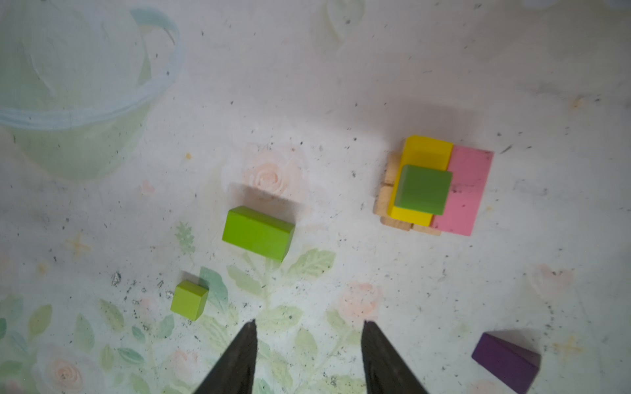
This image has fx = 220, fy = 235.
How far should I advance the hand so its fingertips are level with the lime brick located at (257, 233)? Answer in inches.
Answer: about 4.3in
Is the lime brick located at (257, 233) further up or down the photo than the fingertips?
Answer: up
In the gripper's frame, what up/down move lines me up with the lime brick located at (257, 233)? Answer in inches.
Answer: down: 0.9in
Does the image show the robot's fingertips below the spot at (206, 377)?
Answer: no
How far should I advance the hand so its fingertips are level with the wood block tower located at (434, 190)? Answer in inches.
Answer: about 2.9in
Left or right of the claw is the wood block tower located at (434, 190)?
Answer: right
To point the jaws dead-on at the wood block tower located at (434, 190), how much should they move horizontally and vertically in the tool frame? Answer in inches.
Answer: right: 3.4in, then up: 1.2in
